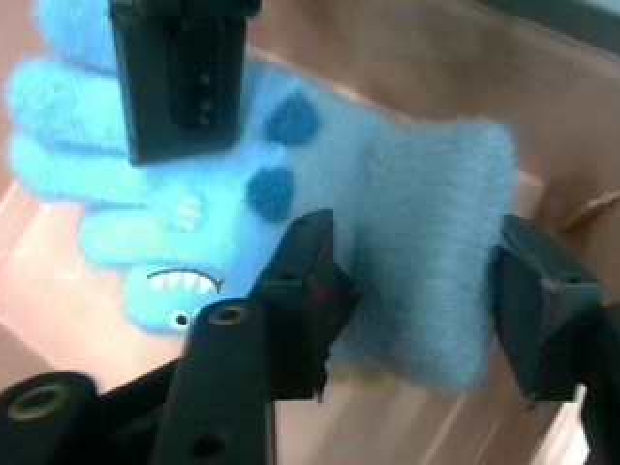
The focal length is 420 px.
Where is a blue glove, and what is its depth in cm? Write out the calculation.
Pixel: (185, 221)
Endpoints: (16, 131), (486, 278)
Size in the image = sqrt((486 - 16)**2 + (278 - 131)**2) = 492 px
Actual size ~ 12.0 cm
Distance from the camera = focal length * actual size / size in the image = 420 * 12.0 / 492 = 10.2 cm
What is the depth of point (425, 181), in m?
0.106
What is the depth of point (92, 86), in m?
0.102
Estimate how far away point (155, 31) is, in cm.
7.8
